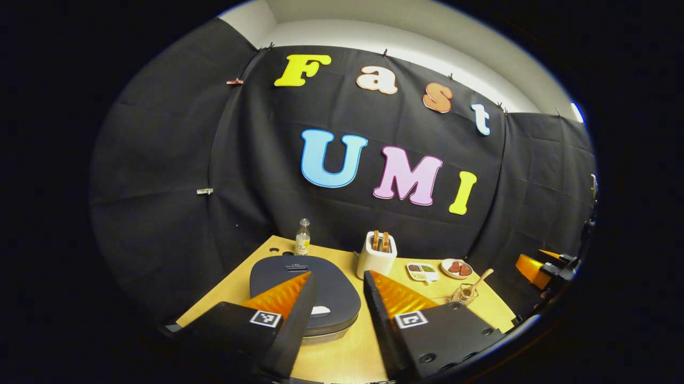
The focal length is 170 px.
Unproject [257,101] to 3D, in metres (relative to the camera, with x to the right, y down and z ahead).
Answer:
(-0.486, -0.609, 0.746)

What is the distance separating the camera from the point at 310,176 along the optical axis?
2.669 feet

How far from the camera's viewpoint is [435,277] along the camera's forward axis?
62.5cm

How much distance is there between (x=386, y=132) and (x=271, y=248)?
855 millimetres

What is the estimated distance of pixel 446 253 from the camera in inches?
34.48

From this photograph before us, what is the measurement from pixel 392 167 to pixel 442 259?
28.93 inches

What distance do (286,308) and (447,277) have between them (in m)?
0.886

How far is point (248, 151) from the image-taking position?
2.579 ft

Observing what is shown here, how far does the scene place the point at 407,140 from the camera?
784mm

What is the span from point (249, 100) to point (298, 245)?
37.00 inches

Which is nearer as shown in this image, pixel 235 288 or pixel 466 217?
pixel 235 288

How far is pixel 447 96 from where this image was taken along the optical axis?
69.2cm

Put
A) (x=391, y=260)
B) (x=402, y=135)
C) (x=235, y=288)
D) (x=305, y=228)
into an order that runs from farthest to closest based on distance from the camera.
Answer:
(x=402, y=135) > (x=305, y=228) > (x=391, y=260) > (x=235, y=288)

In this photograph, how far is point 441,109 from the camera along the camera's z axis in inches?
28.16

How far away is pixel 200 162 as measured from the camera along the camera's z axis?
64.4 centimetres

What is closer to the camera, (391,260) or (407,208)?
(391,260)

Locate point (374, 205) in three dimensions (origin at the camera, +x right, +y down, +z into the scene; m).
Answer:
(0.159, 0.061, 0.839)
